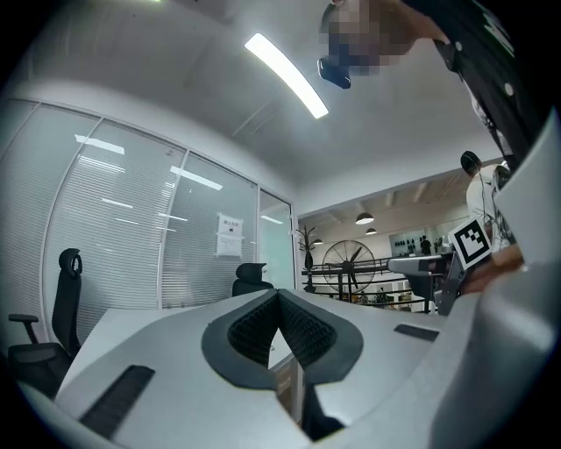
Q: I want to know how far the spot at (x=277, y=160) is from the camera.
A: It's 101.2 in away.
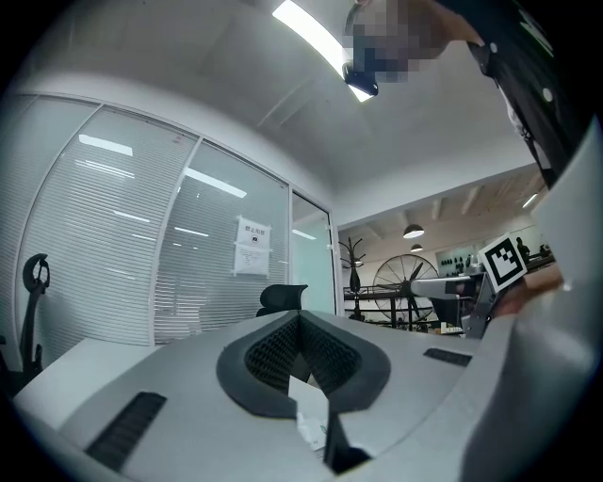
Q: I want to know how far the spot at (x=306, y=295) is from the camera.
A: It's 61.8 in away.
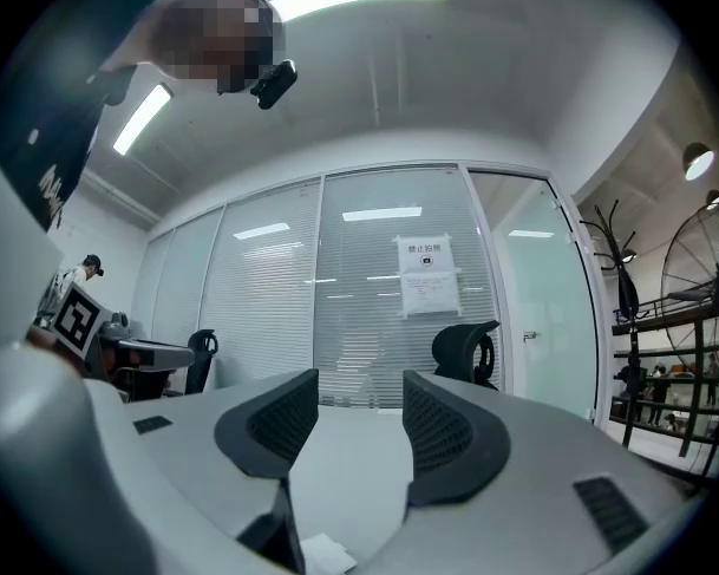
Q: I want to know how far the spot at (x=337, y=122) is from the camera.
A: It's 58.6 in away.
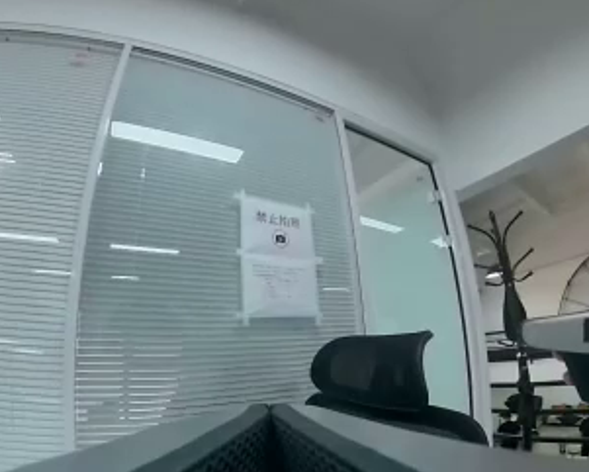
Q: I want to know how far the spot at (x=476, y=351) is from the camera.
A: It's 64.0 in away.
